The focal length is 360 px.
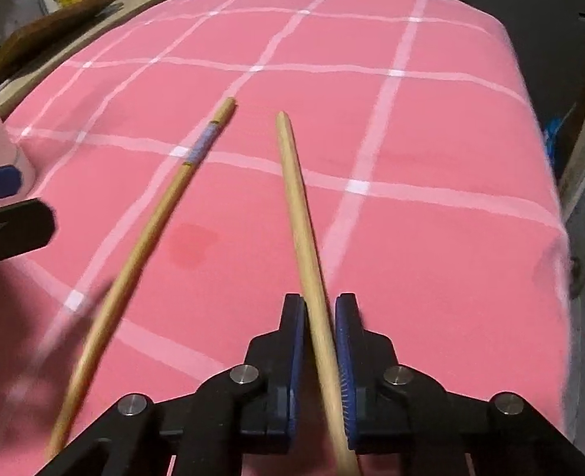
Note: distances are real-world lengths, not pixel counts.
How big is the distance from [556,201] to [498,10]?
40.08 inches

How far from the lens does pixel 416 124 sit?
0.188 meters

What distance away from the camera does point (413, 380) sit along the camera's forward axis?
0.077m

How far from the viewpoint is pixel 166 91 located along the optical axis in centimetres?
25.3

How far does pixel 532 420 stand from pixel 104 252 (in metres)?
0.185

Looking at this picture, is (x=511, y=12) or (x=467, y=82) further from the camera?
(x=511, y=12)

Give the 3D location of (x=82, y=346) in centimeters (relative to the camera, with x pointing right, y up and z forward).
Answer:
(-9.3, -4.9, 13.6)

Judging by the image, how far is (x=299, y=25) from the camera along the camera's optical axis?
0.289 m

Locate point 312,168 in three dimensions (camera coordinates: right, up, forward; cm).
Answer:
(1.0, 3.5, 18.1)

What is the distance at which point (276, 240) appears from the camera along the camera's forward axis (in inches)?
6.18

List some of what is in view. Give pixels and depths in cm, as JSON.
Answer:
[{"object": "plain chopstick", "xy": [301, 218], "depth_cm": 15.5}, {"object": "pink checked desk", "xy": [436, 124], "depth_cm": 18.6}]

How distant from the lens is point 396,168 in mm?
173

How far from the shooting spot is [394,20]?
10.81 inches

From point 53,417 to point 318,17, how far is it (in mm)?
356

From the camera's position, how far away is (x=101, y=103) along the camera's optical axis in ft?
0.863

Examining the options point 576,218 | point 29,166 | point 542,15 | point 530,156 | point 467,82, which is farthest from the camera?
point 576,218

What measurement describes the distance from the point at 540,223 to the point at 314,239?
0.345 feet

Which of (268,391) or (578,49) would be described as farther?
(578,49)
